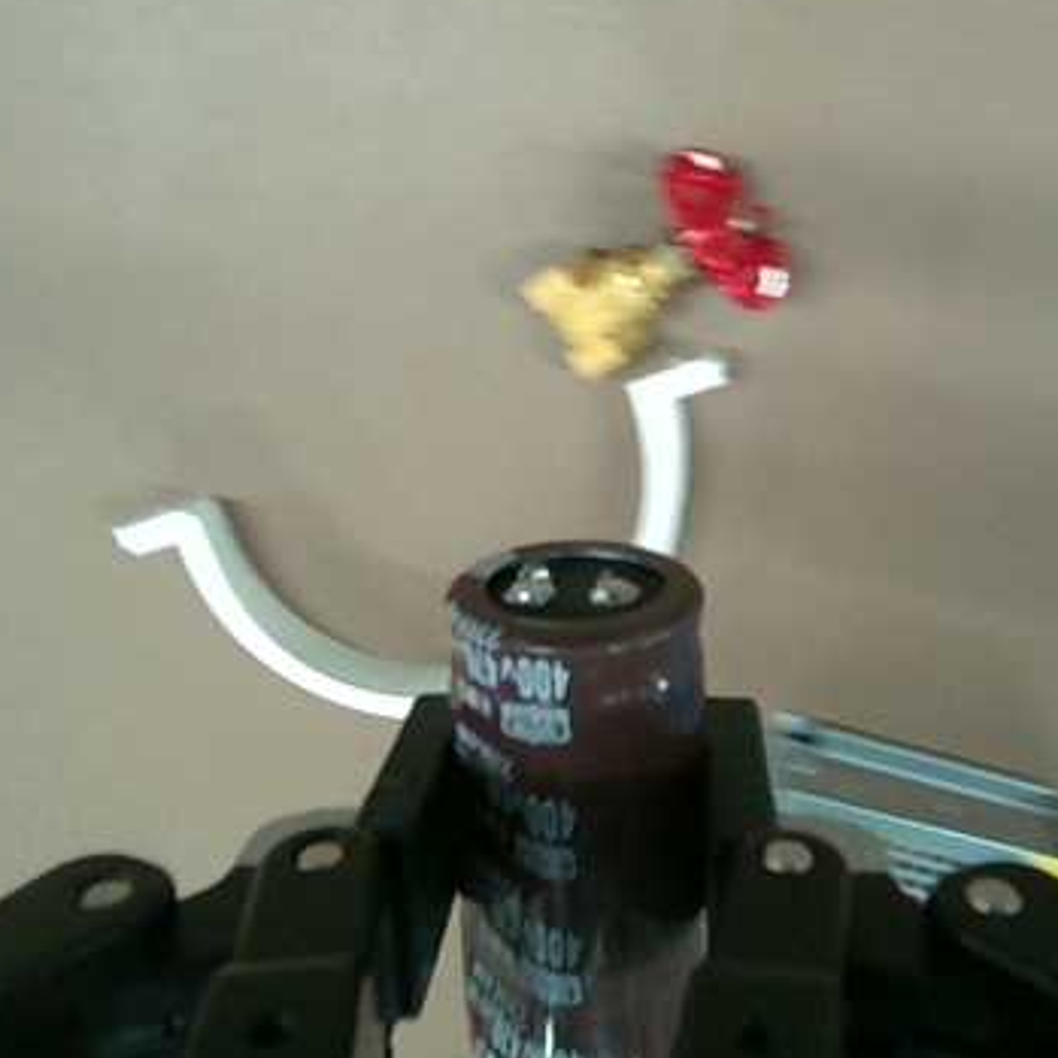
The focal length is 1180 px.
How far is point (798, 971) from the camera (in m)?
0.092
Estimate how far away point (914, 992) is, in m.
0.106
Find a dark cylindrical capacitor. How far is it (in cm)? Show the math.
Pixel: (574, 635)
Edge pixels: (468, 807), (701, 807)
Size in the image = 701 − 468 = 233 px
Physical size ≈ 2.7 cm
Distance from the camera = focal length × physical size / size in the image = 1180 × 2.7 / 233 = 13.7 cm
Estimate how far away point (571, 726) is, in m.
0.125
